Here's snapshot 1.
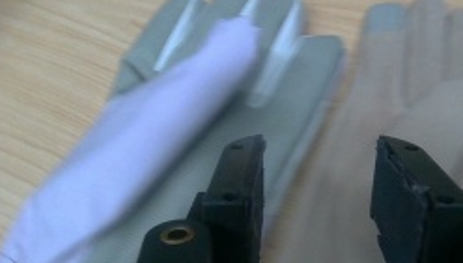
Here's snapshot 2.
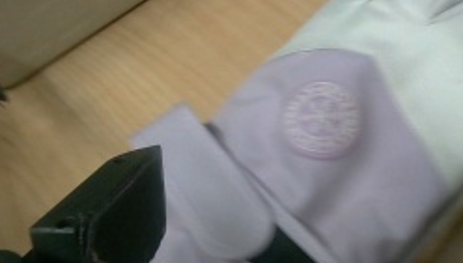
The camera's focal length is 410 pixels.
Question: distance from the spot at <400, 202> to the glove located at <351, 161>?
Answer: Looks like 2.1cm.

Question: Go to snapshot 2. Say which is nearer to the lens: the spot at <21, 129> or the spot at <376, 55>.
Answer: The spot at <376, 55>.

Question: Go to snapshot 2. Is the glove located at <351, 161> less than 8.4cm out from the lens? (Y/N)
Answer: N.

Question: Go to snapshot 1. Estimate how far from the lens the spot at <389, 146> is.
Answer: I'd estimate 9.7cm.

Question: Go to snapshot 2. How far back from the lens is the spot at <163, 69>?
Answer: It's roughly 28.5cm from the lens.

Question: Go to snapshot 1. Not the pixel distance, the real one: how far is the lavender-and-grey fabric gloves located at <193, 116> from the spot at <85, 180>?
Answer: 5.0cm

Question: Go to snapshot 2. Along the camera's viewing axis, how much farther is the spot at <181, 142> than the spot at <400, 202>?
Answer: My estimate is 2.4cm.

